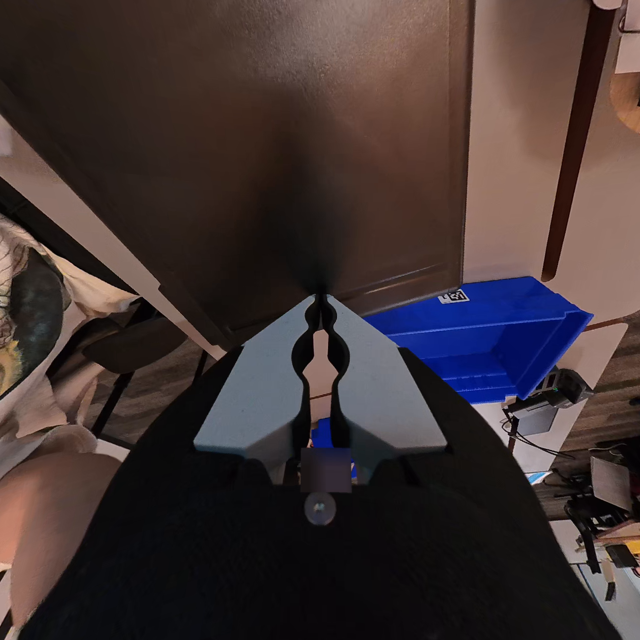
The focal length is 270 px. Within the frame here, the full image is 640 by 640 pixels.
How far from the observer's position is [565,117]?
27.8 centimetres

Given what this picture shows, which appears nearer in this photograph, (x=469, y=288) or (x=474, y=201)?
(x=474, y=201)

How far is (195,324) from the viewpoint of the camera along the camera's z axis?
0.165 metres

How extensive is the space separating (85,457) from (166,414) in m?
0.385

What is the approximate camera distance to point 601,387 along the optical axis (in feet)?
6.862

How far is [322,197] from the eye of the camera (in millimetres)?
117

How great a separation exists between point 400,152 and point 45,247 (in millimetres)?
532

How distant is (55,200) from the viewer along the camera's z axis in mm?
314

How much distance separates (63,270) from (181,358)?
137.1 centimetres

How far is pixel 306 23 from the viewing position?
8.2cm

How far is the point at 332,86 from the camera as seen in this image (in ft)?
0.302

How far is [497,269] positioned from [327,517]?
461 mm

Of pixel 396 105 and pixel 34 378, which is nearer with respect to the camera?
pixel 396 105

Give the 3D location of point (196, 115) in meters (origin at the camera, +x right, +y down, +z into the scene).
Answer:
(-0.044, -0.073, 0.095)

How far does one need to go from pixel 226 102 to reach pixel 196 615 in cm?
13.1

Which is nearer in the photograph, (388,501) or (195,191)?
(388,501)

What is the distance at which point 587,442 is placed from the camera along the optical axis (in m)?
2.848

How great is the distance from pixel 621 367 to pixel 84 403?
2.970 meters

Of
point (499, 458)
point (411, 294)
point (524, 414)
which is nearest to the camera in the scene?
point (499, 458)

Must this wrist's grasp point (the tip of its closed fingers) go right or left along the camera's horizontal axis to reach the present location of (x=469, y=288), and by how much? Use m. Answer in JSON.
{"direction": "right", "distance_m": 0.228}

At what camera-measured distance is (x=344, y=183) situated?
0.373 feet

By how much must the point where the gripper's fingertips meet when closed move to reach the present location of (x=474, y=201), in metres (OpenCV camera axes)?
(0.193, -0.134, 0.182)

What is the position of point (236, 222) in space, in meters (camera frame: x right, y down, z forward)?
(-0.038, -0.044, 0.123)

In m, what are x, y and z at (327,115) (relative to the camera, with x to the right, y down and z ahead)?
(0.003, -0.074, 0.098)

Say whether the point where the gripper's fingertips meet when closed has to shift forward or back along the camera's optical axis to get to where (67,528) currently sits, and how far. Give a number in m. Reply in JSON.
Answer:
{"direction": "forward", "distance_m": 0.116}

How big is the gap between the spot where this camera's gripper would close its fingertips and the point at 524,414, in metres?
0.826

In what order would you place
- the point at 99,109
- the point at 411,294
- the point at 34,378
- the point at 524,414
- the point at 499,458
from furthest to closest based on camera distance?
the point at 524,414, the point at 34,378, the point at 411,294, the point at 99,109, the point at 499,458
